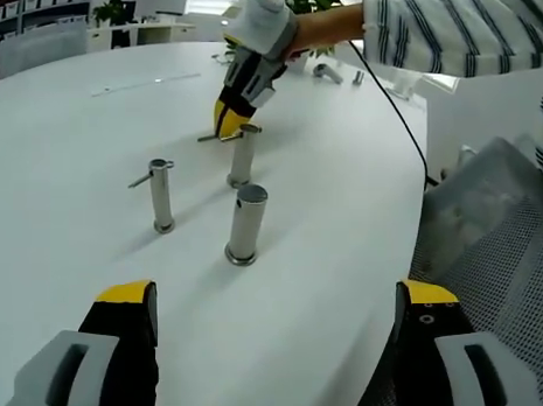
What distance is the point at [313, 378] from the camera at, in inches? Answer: 5.1
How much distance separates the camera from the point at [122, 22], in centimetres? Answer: 223.4
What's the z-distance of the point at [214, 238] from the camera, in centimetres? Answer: 20.3
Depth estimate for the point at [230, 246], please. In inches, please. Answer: 7.3
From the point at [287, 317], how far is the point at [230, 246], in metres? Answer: 0.068
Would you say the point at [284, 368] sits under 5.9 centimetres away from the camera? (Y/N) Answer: N.
